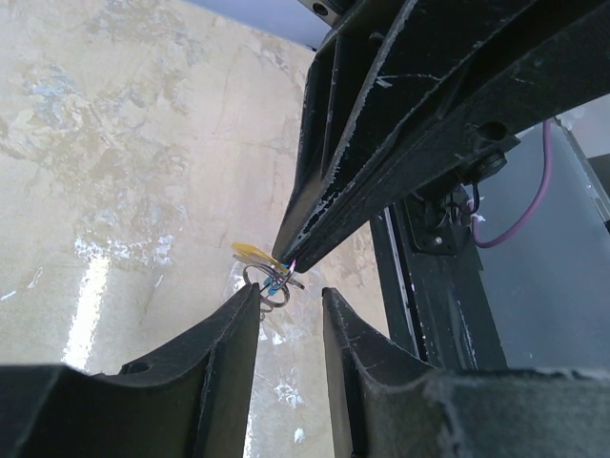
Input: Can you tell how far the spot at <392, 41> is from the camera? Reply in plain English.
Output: The spot at <392, 41> sits 8.4 cm from the camera.
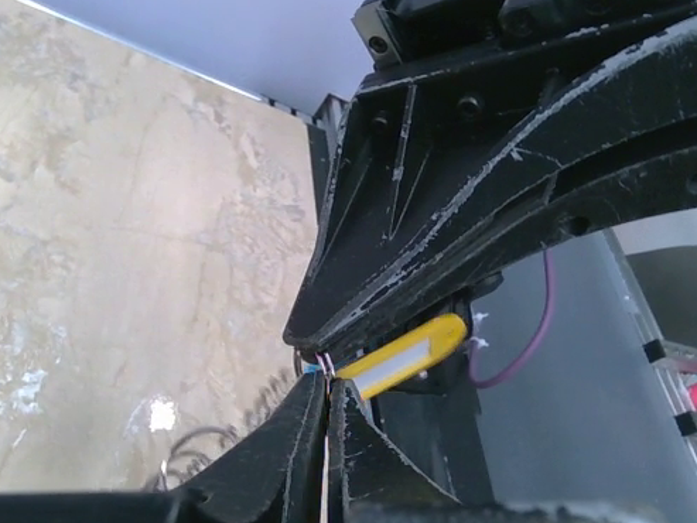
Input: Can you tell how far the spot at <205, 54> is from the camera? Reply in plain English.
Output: The spot at <205, 54> sits 63.7 cm from the camera.
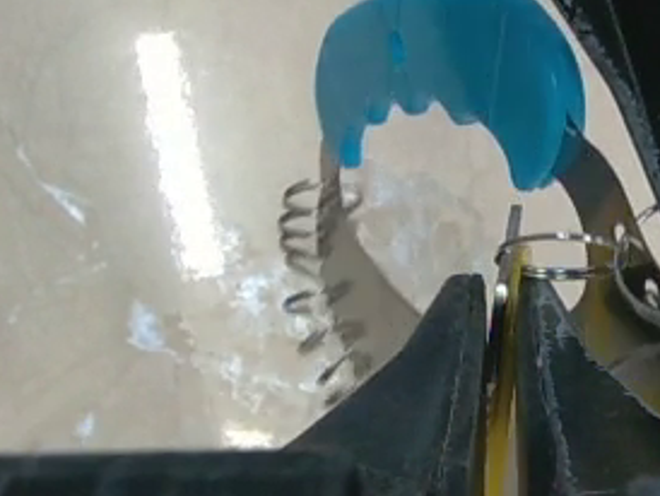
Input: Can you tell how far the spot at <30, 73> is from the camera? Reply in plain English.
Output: The spot at <30, 73> sits 47.9 cm from the camera.
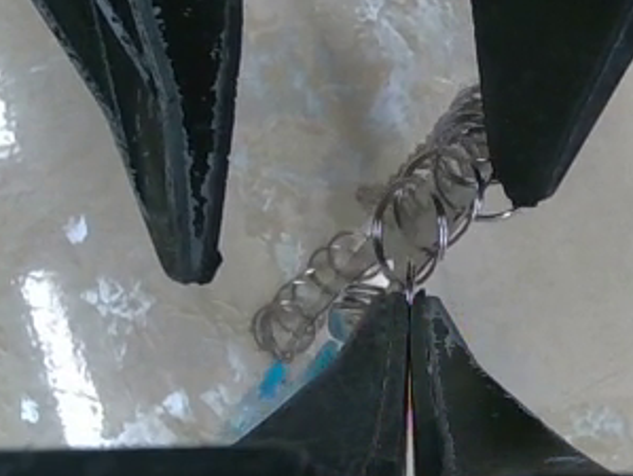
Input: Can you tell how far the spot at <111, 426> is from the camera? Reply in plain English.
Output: The spot at <111, 426> sits 33.1 cm from the camera.
